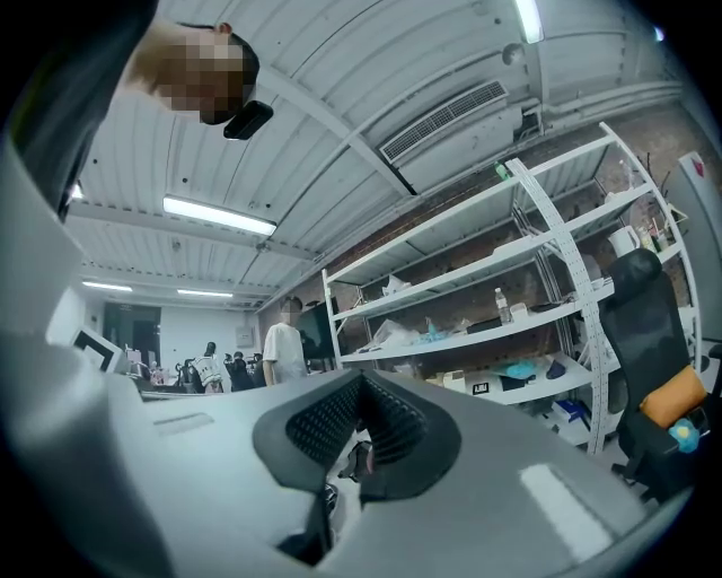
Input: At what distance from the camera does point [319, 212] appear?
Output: 213 cm.
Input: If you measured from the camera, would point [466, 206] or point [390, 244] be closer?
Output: Point [466, 206].
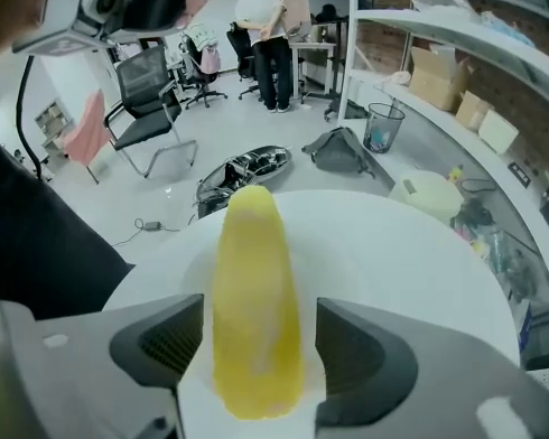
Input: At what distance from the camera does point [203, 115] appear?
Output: 187 cm.
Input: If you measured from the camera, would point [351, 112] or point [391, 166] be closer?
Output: Point [391, 166].
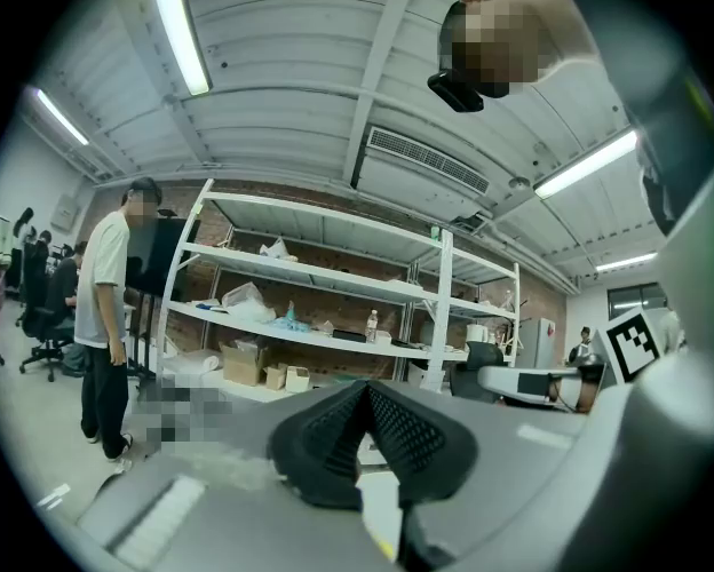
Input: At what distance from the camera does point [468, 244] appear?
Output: 203 cm.
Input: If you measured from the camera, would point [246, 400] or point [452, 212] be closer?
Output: Point [246, 400].
